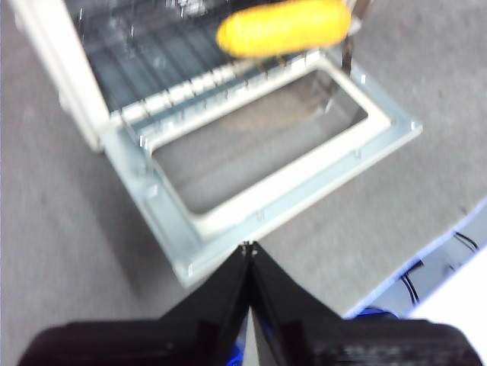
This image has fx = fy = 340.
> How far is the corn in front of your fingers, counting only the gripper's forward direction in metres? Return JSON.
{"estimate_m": 0.261}
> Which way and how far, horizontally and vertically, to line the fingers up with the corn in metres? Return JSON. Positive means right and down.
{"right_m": 0.040, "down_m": -0.096}
